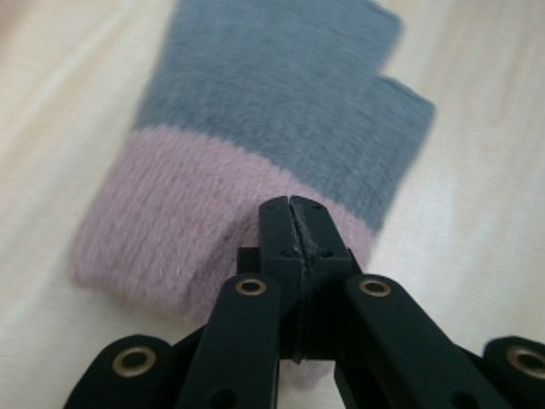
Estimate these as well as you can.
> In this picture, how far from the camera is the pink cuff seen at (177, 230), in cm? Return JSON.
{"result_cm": 9.8}
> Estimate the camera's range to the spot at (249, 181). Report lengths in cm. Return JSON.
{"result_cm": 11.5}
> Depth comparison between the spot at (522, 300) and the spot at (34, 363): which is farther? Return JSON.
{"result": "spot at (522, 300)"}
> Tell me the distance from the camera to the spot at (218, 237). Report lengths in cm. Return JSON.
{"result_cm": 10.0}
